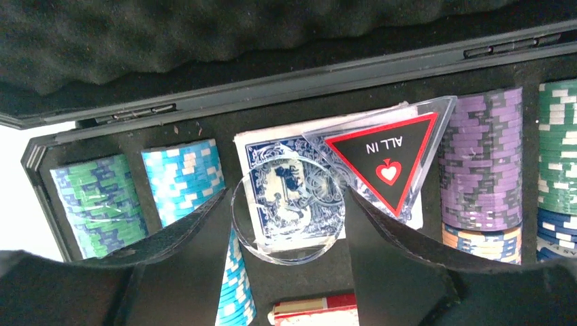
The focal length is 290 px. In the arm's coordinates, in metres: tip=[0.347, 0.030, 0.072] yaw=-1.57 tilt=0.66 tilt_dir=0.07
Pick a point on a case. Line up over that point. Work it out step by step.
Case: pixel (507, 47)
Spot straight below the gripper: (287, 196)
Error right in the image ≈ 0.104 m
Error up in the image ≈ 0.073 m
Image right, in the arm's axes = (cos(yaw), sin(yaw)) = (cos(-1.57), sin(-1.57)) = (0.001, -1.000)
Image up, in the arm's axes = (-sin(yaw), cos(yaw)) = (1.000, 0.001)
Move = error right · image right + error up · image up = 0.104 · (0.001, -1.000) + 0.073 · (1.000, 0.001) = (0.073, -0.104) m
Target = tip + move = (0.347, 0.030) + (0.073, -0.104) = (0.420, -0.074) m
Length of the move = √(0.073² + (-0.104)²) = 0.127 m
Lined up before moving (within 0.02 m)? 0.127 ≥ 0.02, so no
